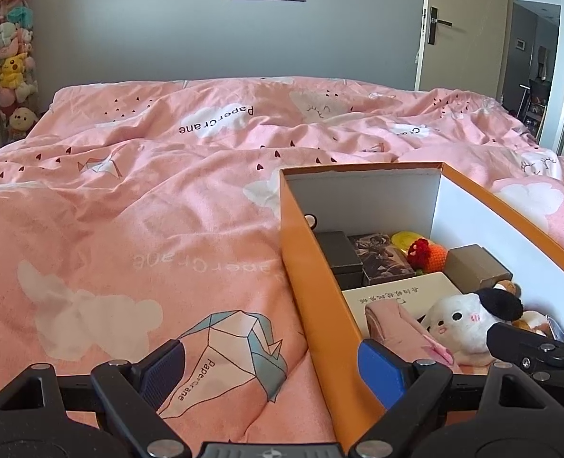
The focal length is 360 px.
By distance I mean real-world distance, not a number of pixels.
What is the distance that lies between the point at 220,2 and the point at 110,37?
0.62 metres

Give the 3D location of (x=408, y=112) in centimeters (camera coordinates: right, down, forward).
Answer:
(39.8, -37.3, 103.2)

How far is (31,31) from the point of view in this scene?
1438mm

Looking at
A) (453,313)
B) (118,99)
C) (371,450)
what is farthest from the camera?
(118,99)

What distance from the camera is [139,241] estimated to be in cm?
37.5

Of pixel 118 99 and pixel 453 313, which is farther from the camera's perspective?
pixel 118 99

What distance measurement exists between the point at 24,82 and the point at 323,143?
1.83 m

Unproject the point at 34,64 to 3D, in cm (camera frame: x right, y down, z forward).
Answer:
(-140.4, -99.5, 152.4)

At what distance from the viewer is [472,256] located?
319mm

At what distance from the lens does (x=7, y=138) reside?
1.51 metres

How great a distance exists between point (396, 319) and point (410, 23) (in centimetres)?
193.5

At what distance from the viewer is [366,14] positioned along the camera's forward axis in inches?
62.90

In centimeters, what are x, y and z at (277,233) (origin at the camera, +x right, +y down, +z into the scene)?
(-0.5, 0.5, 41.6)

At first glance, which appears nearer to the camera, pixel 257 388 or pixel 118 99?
pixel 257 388

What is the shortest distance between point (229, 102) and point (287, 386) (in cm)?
64.5

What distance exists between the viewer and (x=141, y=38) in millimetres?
1595

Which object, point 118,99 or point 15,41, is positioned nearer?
point 118,99

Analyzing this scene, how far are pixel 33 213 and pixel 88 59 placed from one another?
1.79m

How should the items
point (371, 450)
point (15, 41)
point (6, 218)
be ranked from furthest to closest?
1. point (15, 41)
2. point (6, 218)
3. point (371, 450)

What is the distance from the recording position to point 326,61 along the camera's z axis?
173.0 cm

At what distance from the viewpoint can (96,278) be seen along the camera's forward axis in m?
0.33

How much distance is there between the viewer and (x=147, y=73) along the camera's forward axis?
1.69 metres

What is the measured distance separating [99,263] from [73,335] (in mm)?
112
